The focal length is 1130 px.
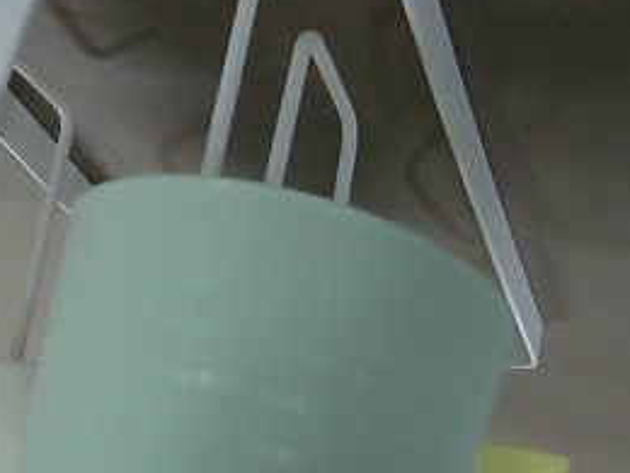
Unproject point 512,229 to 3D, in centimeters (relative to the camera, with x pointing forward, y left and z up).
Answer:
(32.6, -5.4, 0.2)

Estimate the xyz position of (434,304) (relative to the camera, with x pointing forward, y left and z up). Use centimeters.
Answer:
(16.2, -1.6, -0.9)

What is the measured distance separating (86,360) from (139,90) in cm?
14.8

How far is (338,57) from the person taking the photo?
267 mm

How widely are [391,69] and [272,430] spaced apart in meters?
0.136

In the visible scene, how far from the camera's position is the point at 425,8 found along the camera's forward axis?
0.751 ft

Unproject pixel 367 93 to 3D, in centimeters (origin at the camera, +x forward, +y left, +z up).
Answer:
(27.8, -1.2, 3.5)

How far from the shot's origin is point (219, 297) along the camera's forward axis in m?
0.153

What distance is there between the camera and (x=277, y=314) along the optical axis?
153 millimetres

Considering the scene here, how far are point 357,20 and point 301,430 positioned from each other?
126mm

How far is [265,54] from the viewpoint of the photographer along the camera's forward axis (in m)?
0.271

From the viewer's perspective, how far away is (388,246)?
0.158 meters

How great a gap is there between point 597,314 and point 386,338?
22.2 centimetres

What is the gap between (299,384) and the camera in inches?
5.99

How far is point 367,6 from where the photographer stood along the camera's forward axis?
9.78 inches

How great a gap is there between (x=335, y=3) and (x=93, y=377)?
0.120m

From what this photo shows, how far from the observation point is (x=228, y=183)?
0.516ft

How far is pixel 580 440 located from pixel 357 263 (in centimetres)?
34.1
